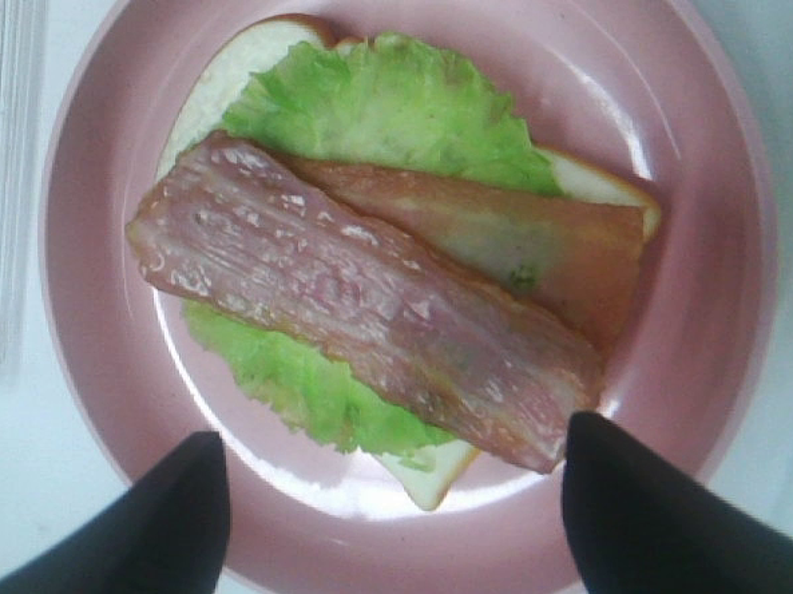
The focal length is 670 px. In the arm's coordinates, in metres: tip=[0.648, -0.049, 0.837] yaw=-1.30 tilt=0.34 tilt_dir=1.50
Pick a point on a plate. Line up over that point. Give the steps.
Plate: at (621, 83)
Going straight down, the gripper lands at: (449, 361)
Error right in the image ≈ 0.037 m
Error up in the image ≈ 0.071 m
Image right, in the arm's axes = (cos(yaw), sin(yaw)) = (cos(-1.30), sin(-1.30)) = (0.267, -0.964)
Image up, in the arm's axes = (-sin(yaw), cos(yaw)) = (0.964, 0.267)
Move = error right × image right + error up × image up = 0.037 × (0.267, -0.964) + 0.071 × (0.964, 0.267) = (0.078, -0.017) m
Goal = tip + move = (0.648, -0.049) + (0.078, -0.017) = (0.726, -0.066) m
Distance to move = √(0.078² + (-0.017)²) = 0.080 m
Already lined up (within 0.02 m)? 0.080 ≥ 0.02, so no
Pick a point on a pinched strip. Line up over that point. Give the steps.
Pinched strip: at (229, 233)
Going straight down, the gripper lands at: (449, 361)
Error right in the image ≈ -0.065 m
Error up in the image ≈ 0.029 m
Image right, in the arm's axes = (cos(yaw), sin(yaw)) = (cos(-1.30), sin(-1.30)) = (0.267, -0.964)
Image up, in the arm's axes = (-sin(yaw), cos(yaw)) = (0.964, 0.267)
Move = error right × image right + error up × image up = -0.065 × (0.267, -0.964) + 0.029 × (0.964, 0.267) = (0.011, 0.070) m
Goal = tip + move = (0.648, -0.049) + (0.011, 0.070) = (0.659, 0.021) m
Distance to move = √(0.011² + 0.070²) = 0.071 m
Already lined up (within 0.02 m)? 0.071 ≥ 0.02, so no
